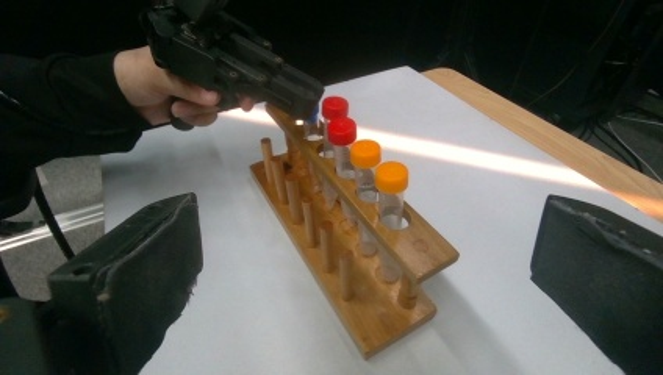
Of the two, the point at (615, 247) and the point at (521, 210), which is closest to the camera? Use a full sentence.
Of the point at (521, 210) and the point at (615, 247), the one nearer the lens is the point at (615, 247).
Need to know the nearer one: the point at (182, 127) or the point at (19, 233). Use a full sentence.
Between the point at (182, 127) and the point at (19, 233), the lens is nearest to the point at (182, 127).
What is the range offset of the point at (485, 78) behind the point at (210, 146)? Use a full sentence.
Taking the point at (210, 146) as the reference, the point at (485, 78) is farther away by 1045mm.
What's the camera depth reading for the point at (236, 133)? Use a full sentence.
From the lens, the point at (236, 133) is about 464mm away.
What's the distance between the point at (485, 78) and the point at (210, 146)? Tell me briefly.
Straight-line distance, the point at (485, 78) to the point at (210, 146): 1405mm.
